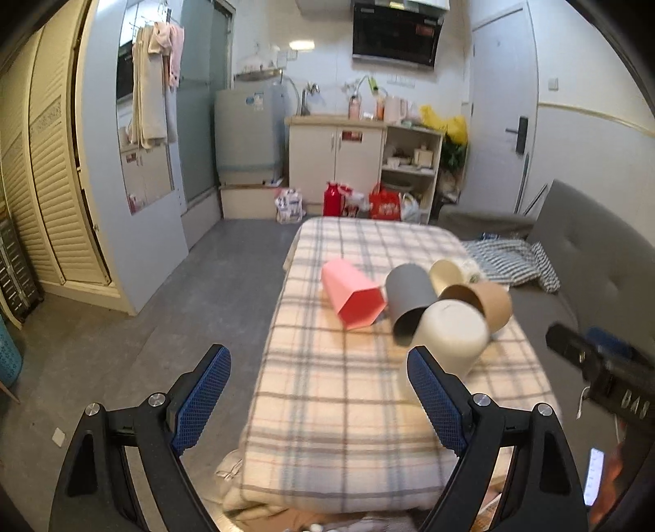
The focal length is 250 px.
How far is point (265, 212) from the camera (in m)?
1.911
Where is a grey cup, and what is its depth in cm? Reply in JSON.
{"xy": [407, 300], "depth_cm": 28.0}
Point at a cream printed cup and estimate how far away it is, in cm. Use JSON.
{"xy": [448, 276], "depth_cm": 35.2}
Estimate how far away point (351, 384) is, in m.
0.255
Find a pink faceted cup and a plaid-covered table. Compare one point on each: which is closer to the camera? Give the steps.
Pink faceted cup: at (351, 296), depth ~ 29.2 cm
Plaid-covered table: at (348, 409), depth ~ 23.0 cm
Compare the depths: 23.0 < 29.2
Closer to the camera: plaid-covered table
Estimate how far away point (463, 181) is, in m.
1.860
